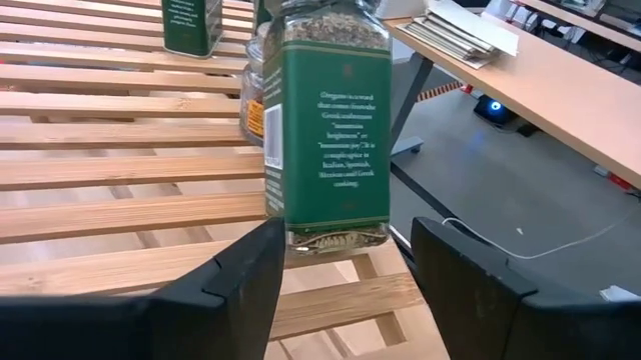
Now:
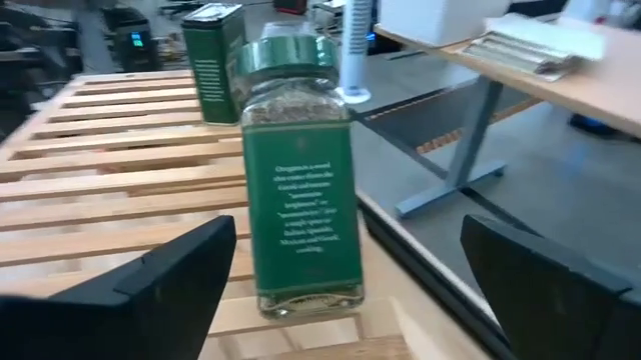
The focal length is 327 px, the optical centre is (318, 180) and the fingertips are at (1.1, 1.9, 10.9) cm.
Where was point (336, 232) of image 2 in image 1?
[372, 168]
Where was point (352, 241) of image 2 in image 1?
[384, 178]
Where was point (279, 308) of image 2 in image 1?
[305, 245]
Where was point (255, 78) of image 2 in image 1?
out of view
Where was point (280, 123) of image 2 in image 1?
[328, 44]
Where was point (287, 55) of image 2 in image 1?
out of view
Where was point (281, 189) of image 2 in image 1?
[325, 117]
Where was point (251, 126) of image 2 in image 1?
[296, 42]
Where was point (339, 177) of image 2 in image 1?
[379, 112]
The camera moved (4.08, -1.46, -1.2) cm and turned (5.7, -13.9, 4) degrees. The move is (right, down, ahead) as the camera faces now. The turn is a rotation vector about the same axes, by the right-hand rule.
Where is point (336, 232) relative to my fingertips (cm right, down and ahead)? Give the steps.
Match in image 1: (372, 168)
Lens distortion: small
Without the rotation = (372, 168) rotated by (-5.7, 13.9, -4) degrees = (459, 194)
Shift in x = 459 - 336 = 123 px
Pixels from centre = 459 - 318 = 141 px
Depth = (focal length * move right - pixels from centre * move ahead) / shift = (327 * 4.08 - 141 * (-1.2)) / 123 = (1334.16 - (-169.2)) / 123 = 1503.36 / 123 = 12.2 cm
Right of the camera = (x - centre x) * depth / focal length = (336 - 318) * 12.2 / 327 = 0.7 cm
Down from the camera = (y - centre y) * depth / focal length = (232 - 180) * 12.2 / 327 = 1.9 cm
Offset = (right, down, depth) - fingertips = (0.7, 1.9, 12.2) - (1.1, 1.9, 10.9) = (-0.4, 0.0, 1.3) cm
Would the fingertips close on that exact spot? maybe
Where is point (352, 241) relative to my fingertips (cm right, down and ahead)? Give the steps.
Match in image 1: (384, 178)
Lens distortion: small
Without the rotation = (384, 178) rotated by (-5.7, 13.9, -4) degrees = (474, 204)
Shift in x = 474 - 352 = 122 px
Pixels from centre = 474 - 318 = 156 px
Depth = (focal length * move right - pixels from centre * move ahead) / shift = (327 * 4.08 - 156 * (-1.2)) / 122 = (1334.16 - (-187.2)) / 122 = 1521.36 / 122 = 12.5 cm
Right of the camera = (x - centre x) * depth / focal length = (352 - 318) * 12.5 / 327 = 1.3 cm
Down from the camera = (y - centre y) * depth / focal length = (241 - 180) * 12.5 / 327 = 2.3 cm
Offset = (right, down, depth) - fingertips = (1.3, 2.3, 12.5) - (1.1, 1.9, 10.9) = (0.2, 0.4, 1.6) cm
Would the fingertips close on that exact spot? maybe
